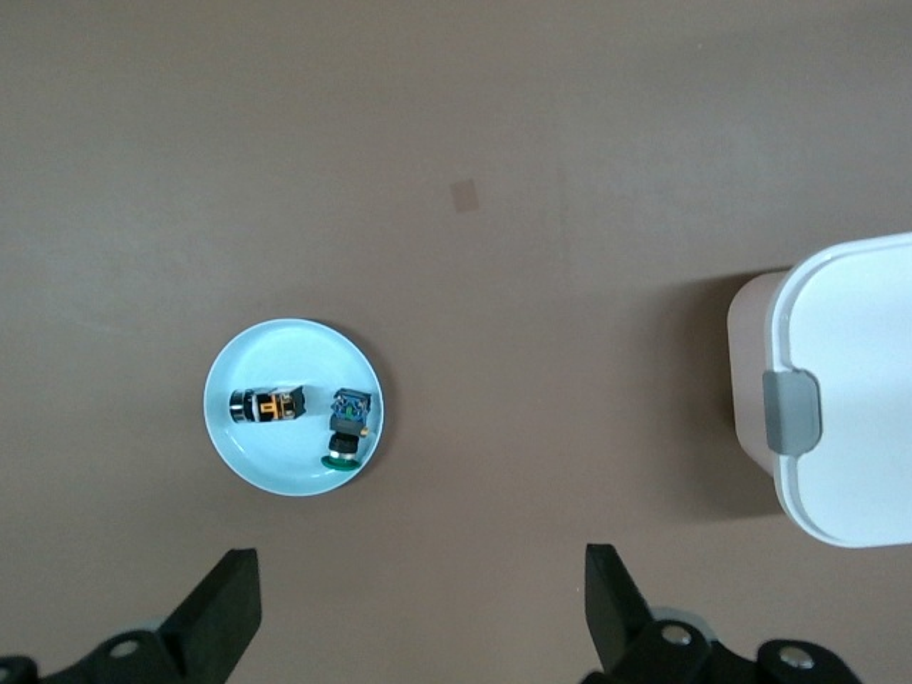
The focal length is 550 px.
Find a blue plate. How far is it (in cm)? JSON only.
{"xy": [282, 352], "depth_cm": 57.1}
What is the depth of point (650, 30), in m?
0.52
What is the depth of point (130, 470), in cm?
59.6
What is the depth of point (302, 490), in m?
0.57
